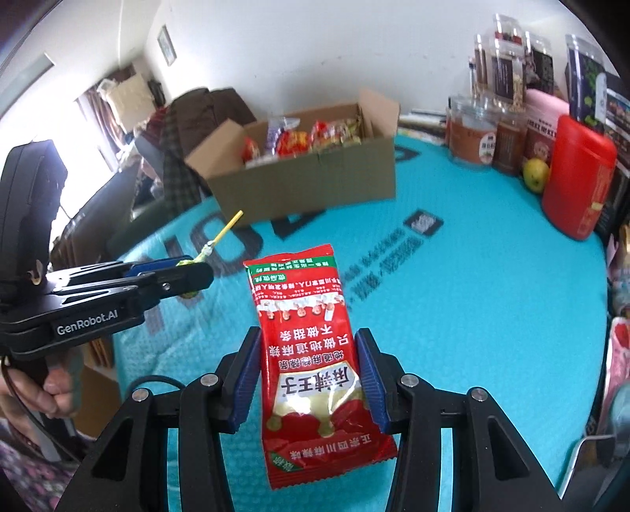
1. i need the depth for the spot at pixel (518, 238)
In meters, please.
around 0.207 meters
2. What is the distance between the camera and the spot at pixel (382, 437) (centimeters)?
around 8.7 centimeters
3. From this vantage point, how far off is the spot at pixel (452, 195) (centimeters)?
around 27.6 centimeters
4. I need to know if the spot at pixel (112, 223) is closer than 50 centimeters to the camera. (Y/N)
N
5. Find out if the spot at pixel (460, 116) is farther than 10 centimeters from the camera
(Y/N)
Y
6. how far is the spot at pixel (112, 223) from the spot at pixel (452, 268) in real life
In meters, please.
around 1.216 meters
